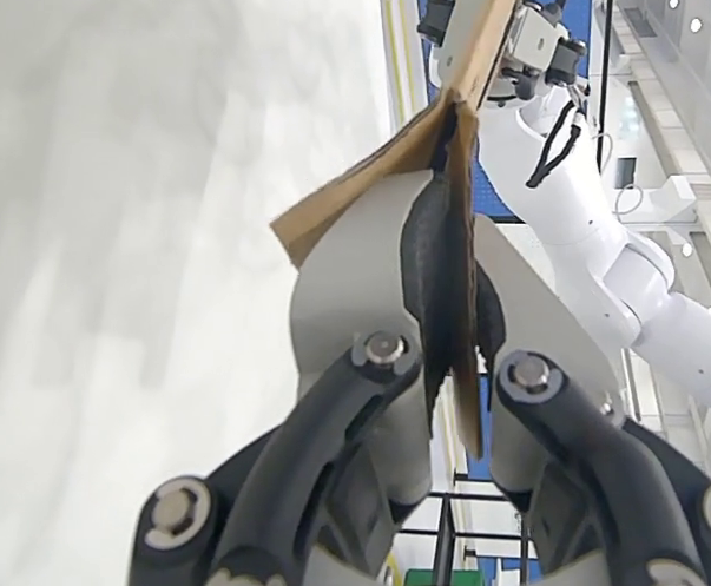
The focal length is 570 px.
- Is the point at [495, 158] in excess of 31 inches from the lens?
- no
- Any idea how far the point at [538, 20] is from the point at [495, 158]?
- 7 inches
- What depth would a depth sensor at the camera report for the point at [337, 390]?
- 3 inches
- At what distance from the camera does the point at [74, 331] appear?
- 9 inches
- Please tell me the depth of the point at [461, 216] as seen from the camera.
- 4 inches
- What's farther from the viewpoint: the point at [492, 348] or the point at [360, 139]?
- the point at [360, 139]
